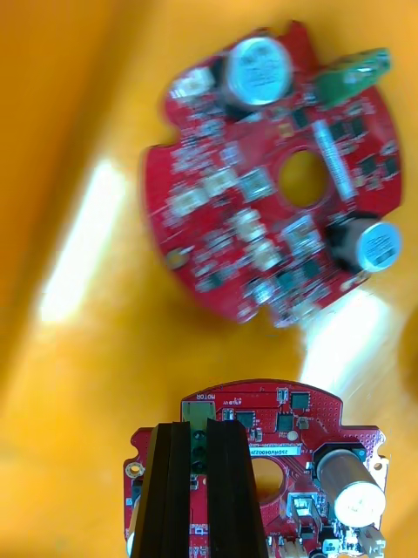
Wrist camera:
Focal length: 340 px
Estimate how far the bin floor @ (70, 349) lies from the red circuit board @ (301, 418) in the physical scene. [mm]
89
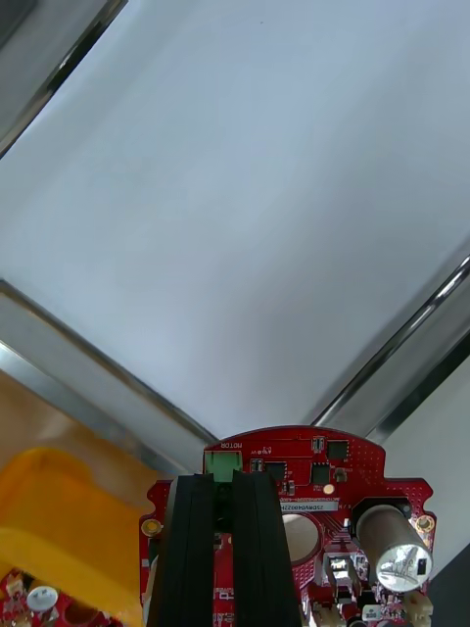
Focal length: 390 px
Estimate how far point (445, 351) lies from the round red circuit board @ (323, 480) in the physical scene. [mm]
120
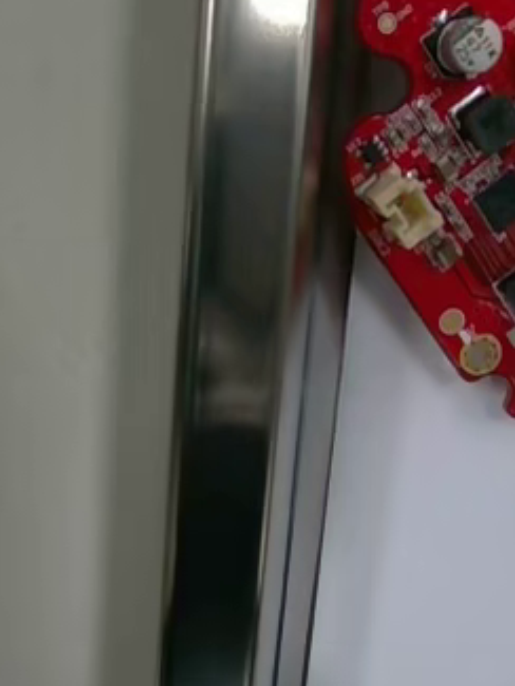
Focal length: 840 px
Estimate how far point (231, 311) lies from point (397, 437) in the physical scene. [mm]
46
